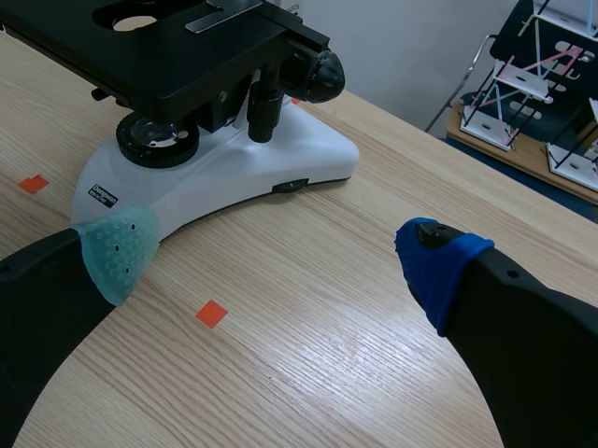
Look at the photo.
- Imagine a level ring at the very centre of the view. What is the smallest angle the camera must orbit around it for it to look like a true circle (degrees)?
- About 38 degrees
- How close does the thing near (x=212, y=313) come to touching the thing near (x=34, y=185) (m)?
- About 0.196 metres
